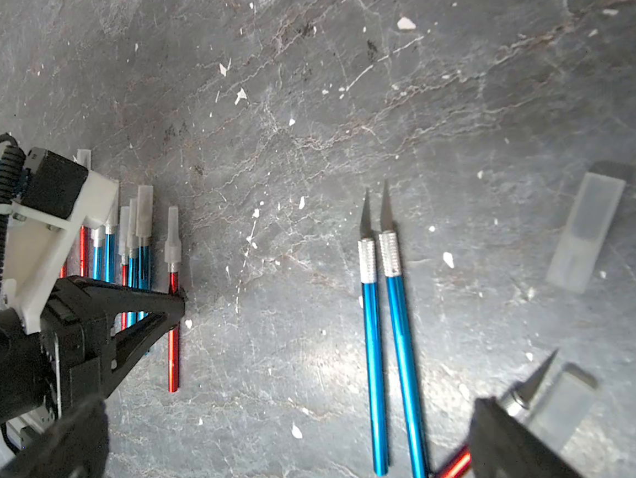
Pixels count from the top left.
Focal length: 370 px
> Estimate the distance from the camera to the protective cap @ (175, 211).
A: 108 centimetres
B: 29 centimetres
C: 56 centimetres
B
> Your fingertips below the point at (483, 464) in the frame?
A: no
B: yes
A
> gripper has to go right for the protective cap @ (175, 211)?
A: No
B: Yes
A
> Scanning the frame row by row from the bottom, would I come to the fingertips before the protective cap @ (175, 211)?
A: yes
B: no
A
